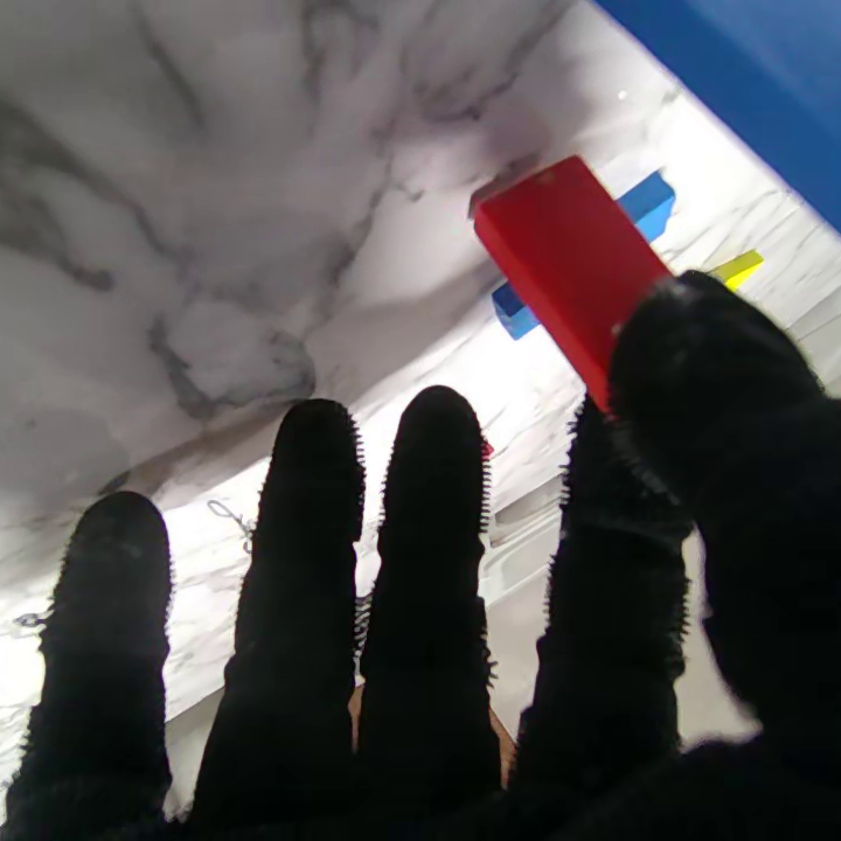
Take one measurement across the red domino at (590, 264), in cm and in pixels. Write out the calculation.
True size: about 2.3 cm
Edge pixels: (529, 309), (639, 229)
Size in pixels = sqrt((639 - 529)^2 + (309 - 229)^2) = 136 px
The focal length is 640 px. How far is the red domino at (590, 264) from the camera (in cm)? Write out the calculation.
Distance = focal length * true size / size in pixels = 640 * 2.3 / 136 = 10.8 cm
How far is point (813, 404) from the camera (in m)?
0.065
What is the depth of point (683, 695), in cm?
60.9
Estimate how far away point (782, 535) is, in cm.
5.7
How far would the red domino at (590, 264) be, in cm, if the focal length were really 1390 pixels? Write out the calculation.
Distance = focal length * true size / size in pixels = 1390 * 2.3 / 136 = 23.5 cm
